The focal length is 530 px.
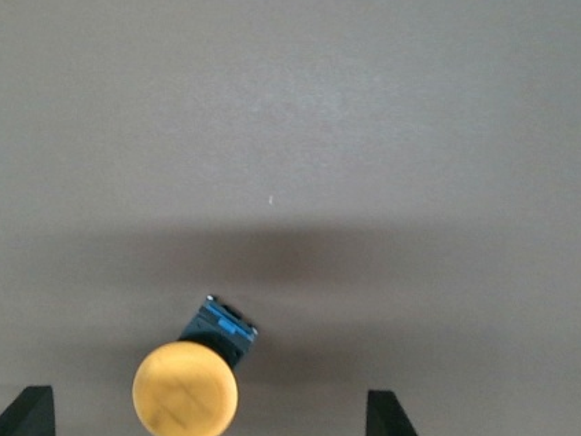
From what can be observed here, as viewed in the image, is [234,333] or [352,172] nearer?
[234,333]

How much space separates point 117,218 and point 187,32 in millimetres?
99

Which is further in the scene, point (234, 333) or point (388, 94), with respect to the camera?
point (388, 94)

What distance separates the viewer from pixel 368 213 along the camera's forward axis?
265mm

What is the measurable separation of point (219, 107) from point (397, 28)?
94mm

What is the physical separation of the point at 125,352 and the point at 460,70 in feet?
0.71

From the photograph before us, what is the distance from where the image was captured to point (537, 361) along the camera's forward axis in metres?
0.27

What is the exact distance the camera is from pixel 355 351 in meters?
0.27

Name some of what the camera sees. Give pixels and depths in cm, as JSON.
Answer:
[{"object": "yellow cap", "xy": [186, 392], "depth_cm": 19.2}]

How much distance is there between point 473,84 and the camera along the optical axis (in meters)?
0.26

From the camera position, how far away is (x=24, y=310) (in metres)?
0.27

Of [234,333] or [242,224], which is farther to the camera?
[242,224]

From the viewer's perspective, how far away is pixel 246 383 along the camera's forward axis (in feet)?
0.89

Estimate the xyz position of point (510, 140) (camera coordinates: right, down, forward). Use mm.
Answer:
(105, -37, 262)

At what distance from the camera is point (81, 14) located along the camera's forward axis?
25.7 centimetres

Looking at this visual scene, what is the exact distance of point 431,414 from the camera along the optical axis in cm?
27.2

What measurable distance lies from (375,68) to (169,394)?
0.572ft

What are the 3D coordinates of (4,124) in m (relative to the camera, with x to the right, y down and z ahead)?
(-0.147, -0.048, 0.261)
